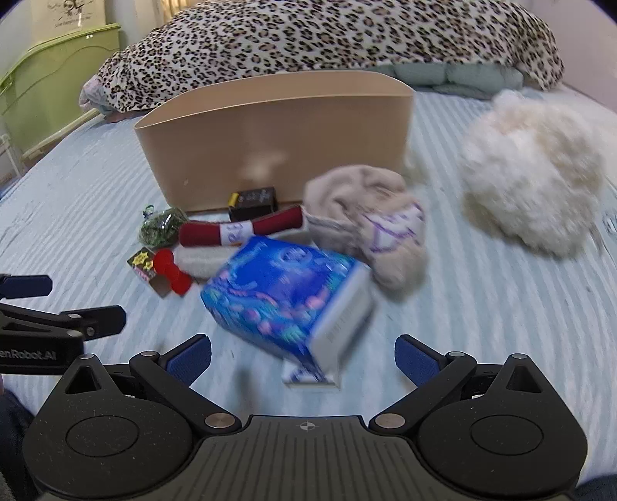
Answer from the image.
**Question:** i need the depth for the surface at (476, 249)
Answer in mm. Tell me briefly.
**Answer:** The surface at (476, 249) sits 232 mm from the camera.

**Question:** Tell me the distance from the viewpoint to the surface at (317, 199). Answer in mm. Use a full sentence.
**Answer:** Relative to the camera, the surface at (317, 199) sits at a depth of 197 mm.

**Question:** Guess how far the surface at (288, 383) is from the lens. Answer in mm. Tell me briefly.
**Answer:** The surface at (288, 383) sits 166 mm from the camera.

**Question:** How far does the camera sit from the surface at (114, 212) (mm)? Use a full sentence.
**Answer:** The distance from the camera to the surface at (114, 212) is 331 mm.

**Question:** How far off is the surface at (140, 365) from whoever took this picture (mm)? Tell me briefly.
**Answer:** The camera depth at the surface at (140, 365) is 76 mm.

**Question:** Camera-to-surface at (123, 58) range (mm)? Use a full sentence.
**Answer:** From the viewpoint of this photo, the surface at (123, 58) is 609 mm away.

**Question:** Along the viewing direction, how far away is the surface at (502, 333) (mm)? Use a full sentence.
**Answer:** The estimated depth of the surface at (502, 333) from the camera is 177 mm.

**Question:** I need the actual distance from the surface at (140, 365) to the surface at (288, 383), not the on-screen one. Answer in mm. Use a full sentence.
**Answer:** Measured in 3D, the distance from the surface at (140, 365) to the surface at (288, 383) is 106 mm.

